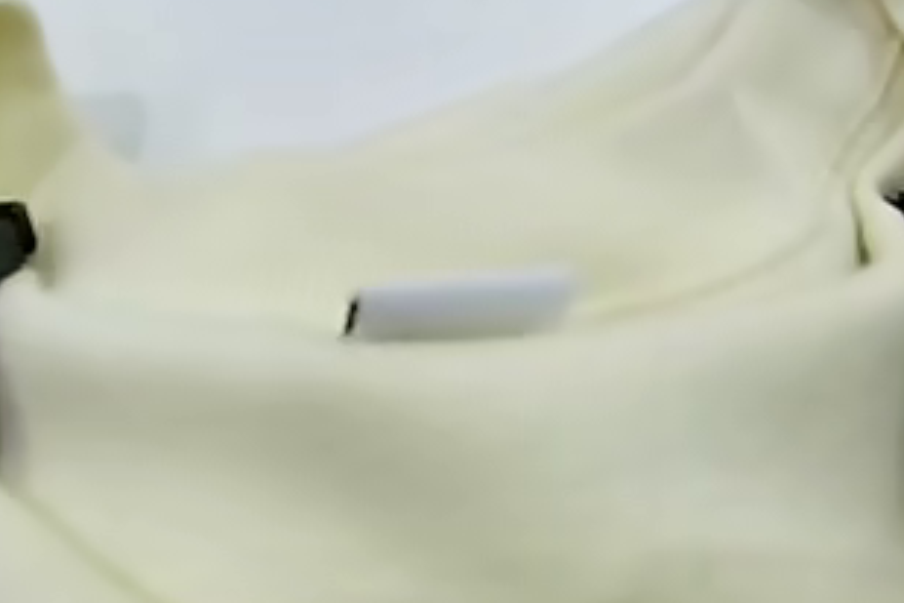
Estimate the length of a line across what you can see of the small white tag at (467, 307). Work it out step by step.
Real size ≈ 2.2 cm
Endpoints: (345, 317), (569, 300)
Size in the image = √((569 - 345)² + (317 - 300)²) = 225 px
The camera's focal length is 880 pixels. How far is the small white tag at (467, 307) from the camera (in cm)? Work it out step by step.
Depth = focal length · real size / size in the image = 880 · 2.2 / 225 = 8.6 cm
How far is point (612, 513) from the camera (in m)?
0.067
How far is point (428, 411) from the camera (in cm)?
6.9
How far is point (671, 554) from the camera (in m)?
0.066
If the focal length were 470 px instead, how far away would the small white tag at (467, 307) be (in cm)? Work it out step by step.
Depth = focal length · real size / size in the image = 470 · 2.2 / 225 = 4.6 cm
